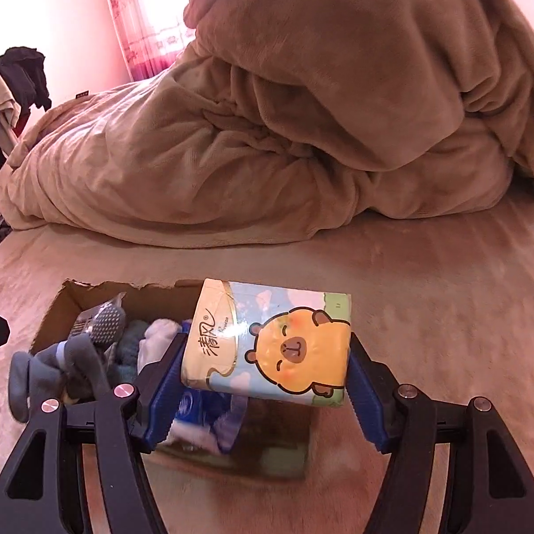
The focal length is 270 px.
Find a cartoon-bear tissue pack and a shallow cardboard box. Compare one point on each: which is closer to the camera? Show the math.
Cartoon-bear tissue pack: pixel (260, 341), depth ≈ 9.9 cm
Shallow cardboard box: pixel (270, 449), depth ≈ 16.5 cm
Comparison: 9.9 < 16.5
Answer: cartoon-bear tissue pack
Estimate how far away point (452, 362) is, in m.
0.183
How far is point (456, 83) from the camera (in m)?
0.161
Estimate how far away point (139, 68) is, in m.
2.056
